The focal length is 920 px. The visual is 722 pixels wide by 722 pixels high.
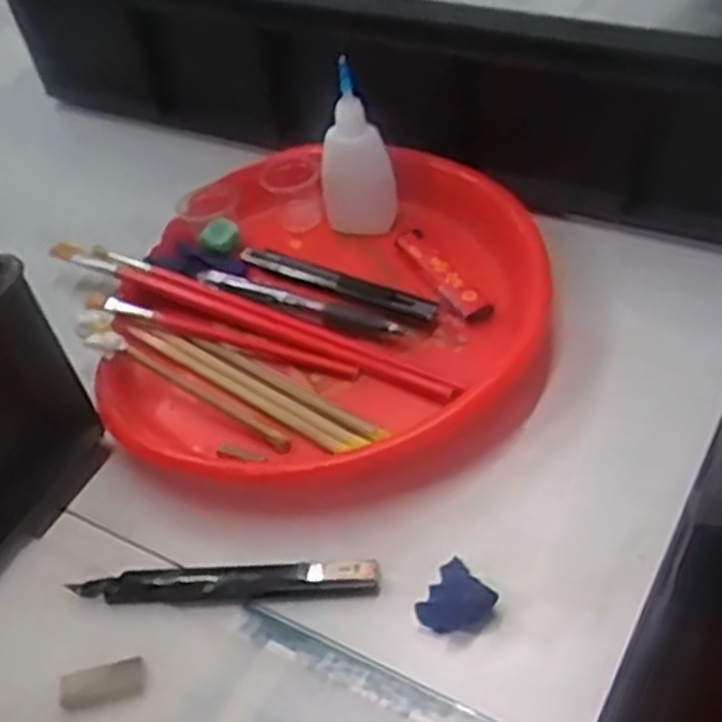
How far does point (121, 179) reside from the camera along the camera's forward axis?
0.693m

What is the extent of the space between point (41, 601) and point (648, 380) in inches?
12.25

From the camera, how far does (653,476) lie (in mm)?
434

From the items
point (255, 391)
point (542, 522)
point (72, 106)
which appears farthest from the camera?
point (72, 106)

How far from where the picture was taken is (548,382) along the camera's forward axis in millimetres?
467

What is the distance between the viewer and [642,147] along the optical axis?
1.647ft

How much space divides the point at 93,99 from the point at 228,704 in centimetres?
50.6

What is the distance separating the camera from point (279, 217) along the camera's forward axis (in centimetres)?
57.9

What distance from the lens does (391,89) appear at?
21.57 inches

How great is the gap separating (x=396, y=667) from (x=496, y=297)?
0.212 meters

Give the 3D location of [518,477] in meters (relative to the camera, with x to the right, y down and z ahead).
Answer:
(0.076, 0.056, 0.439)

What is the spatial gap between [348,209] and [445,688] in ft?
0.968

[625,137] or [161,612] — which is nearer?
[161,612]

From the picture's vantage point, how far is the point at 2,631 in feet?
1.336

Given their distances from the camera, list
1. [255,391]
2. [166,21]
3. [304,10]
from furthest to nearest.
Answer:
[166,21]
[304,10]
[255,391]

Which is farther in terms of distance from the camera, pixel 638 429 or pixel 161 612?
pixel 638 429

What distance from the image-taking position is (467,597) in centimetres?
38.6

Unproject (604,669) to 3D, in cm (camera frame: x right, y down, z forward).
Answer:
(9.9, 12.5, 36.8)

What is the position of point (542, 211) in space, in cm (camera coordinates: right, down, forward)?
(11.2, -9.2, 56.3)

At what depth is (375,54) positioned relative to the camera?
0.533 m

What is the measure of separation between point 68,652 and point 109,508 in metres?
0.079

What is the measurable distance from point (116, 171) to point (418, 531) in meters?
0.411
